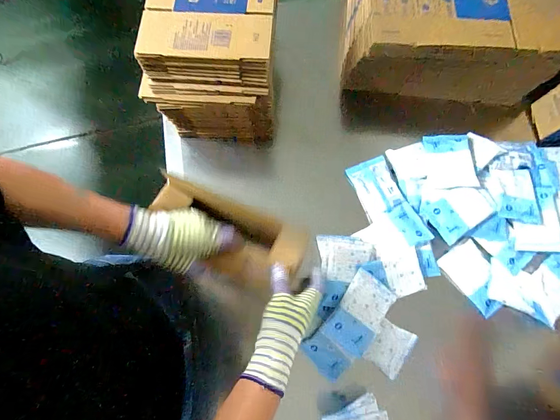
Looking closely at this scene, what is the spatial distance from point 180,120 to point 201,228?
0.317m

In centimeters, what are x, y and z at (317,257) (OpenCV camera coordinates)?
(7.1, 9.1, 59.6)

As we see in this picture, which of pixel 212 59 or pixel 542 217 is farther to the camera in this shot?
pixel 542 217

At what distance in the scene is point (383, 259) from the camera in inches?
23.82

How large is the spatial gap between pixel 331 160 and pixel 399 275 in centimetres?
52.1

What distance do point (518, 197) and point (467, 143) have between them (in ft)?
0.491

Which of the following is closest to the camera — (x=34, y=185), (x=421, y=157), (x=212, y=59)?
(x=34, y=185)

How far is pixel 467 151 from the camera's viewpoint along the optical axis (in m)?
0.665

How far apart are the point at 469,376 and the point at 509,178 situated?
533 millimetres

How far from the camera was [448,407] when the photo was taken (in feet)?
2.548

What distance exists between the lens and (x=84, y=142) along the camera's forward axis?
1.957 m

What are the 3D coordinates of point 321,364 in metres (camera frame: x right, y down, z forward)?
(0.079, 0.290, 0.579)

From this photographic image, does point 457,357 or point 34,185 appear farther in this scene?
point 457,357

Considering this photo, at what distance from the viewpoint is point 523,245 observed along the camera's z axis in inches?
24.92

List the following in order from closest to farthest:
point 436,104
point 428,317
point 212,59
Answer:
point 212,59 → point 436,104 → point 428,317

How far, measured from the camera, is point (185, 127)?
69.1 cm

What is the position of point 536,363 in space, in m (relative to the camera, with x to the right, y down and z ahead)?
(0.634, 0.381, 0.766)

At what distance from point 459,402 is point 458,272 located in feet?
1.340

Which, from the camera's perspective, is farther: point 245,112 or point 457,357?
point 457,357

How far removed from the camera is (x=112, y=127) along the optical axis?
2.079m

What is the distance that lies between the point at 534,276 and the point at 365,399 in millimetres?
423

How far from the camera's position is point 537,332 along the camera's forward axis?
79.4cm

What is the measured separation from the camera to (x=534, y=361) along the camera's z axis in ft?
2.524
